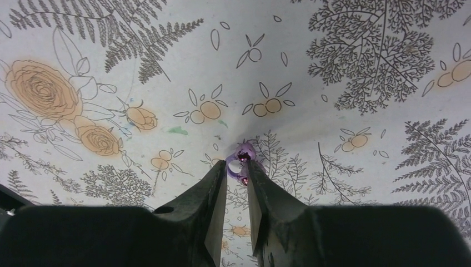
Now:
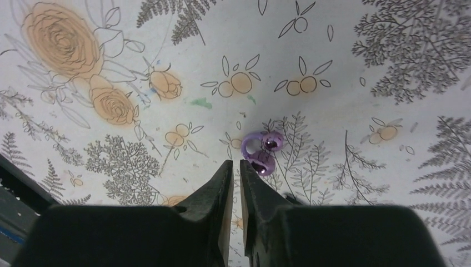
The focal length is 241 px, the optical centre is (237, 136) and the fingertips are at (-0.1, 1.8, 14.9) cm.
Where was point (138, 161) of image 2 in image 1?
[130, 184]
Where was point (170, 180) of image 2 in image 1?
[163, 198]
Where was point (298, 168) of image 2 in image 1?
[279, 178]
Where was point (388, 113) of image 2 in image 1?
[355, 123]
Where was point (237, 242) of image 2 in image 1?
[237, 247]
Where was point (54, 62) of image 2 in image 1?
[40, 108]
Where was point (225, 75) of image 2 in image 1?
[194, 105]
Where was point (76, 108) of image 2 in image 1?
[66, 145]
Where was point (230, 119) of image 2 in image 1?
[206, 142]
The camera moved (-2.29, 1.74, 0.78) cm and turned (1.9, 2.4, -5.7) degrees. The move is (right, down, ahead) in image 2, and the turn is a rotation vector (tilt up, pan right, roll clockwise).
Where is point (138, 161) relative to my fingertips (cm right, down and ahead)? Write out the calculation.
Same point in image 1: (130, 184)
Lens distortion: small
Without the rotation = (130, 184) rotated by (-1.9, -2.4, 5.7) degrees = (112, 182)
Disparity in x = 112 - 138 = -26 px
Pixels from centre = 112 - 237 = -125 px
Depth = (focal length * move right - pixels from centre * move ahead) / disparity = (241 * (-2.29) - (-125) * 0.78) / (-26) = (-551.89 - (-97.5)) / (-26) = -454.39 / (-26) = 17.5 cm
Right of the camera = (x - centre x) * depth / focal length = (138 - 237) * 17.5 / 241 = -7.2 cm
Down from the camera = (y - centre y) * depth / focal length = (161 - 136) * 17.5 / 241 = 1.8 cm
Offset = (right, down, depth) - fingertips = (-7.2, 1.8, 17.5) - (-0.1, 1.8, 14.9) = (-7.1, 0.0, 2.6) cm
Between the fingers? no
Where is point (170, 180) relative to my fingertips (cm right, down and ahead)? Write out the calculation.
Same point in image 1: (163, 198)
Lens distortion: small
Without the rotation = (163, 198) rotated by (-1.9, -2.4, 5.7) degrees = (145, 199)
Disparity in x = 145 - 170 = -25 px
Pixels from centre = 145 - 237 = -92 px
Depth = (focal length * move right - pixels from centre * move ahead) / disparity = (241 * (-2.29) - (-92) * 0.78) / (-25) = (-551.89 - (-71.76)) / (-25) = -480.13 / (-25) = 19.2 cm
Right of the camera = (x - centre x) * depth / focal length = (170 - 237) * 19.2 / 241 = -5.3 cm
Down from the camera = (y - centre y) * depth / focal length = (180 - 136) * 19.2 / 241 = 3.5 cm
Offset = (right, down, depth) - fingertips = (-5.3, 3.5, 19.2) - (-0.1, 1.8, 14.9) = (-5.2, 1.7, 4.3) cm
Between the fingers? no
